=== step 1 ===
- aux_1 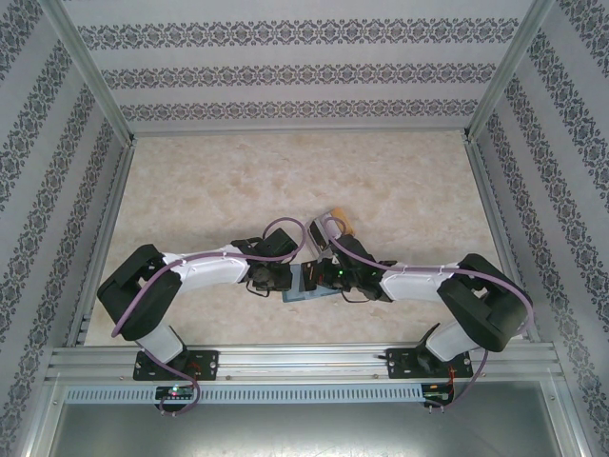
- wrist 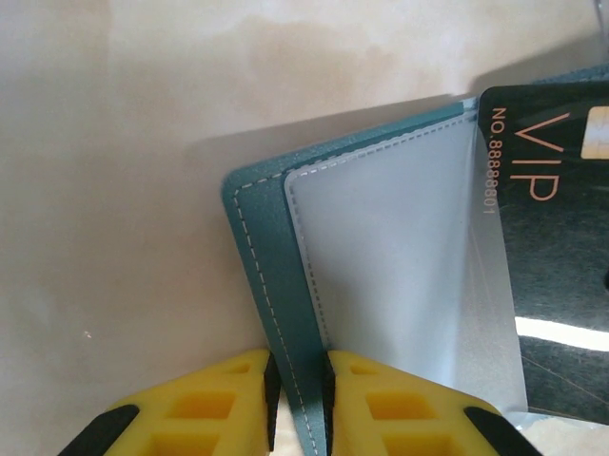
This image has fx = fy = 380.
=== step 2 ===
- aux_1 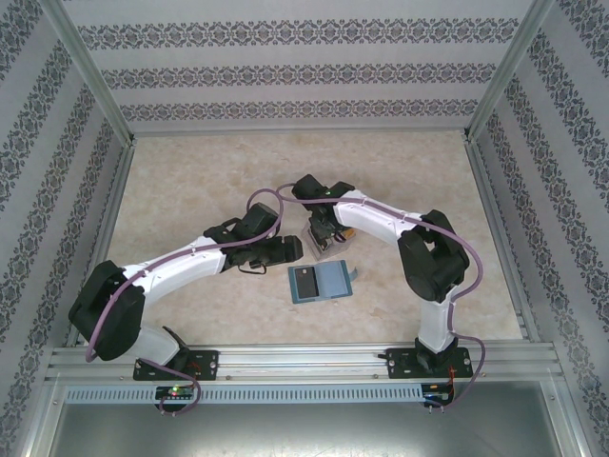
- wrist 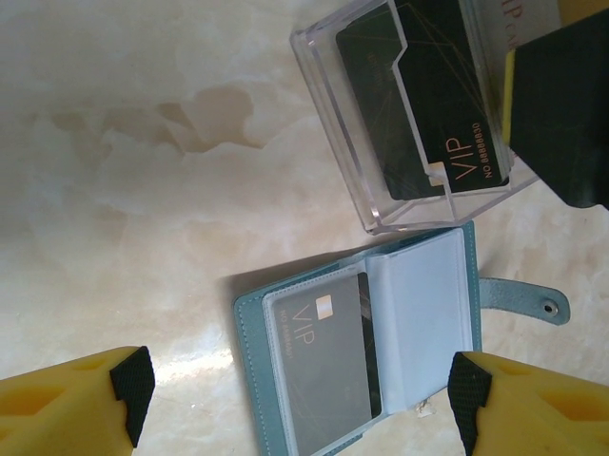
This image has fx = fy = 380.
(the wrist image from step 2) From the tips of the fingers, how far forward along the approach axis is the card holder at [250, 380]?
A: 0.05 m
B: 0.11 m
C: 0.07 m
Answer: A
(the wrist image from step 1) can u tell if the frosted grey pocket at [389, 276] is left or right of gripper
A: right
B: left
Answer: A
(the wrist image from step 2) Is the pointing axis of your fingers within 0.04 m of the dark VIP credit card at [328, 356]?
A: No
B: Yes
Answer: A
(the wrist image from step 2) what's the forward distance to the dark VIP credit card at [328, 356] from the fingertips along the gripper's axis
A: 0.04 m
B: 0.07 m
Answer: B
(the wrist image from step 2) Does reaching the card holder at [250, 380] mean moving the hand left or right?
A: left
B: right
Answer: A
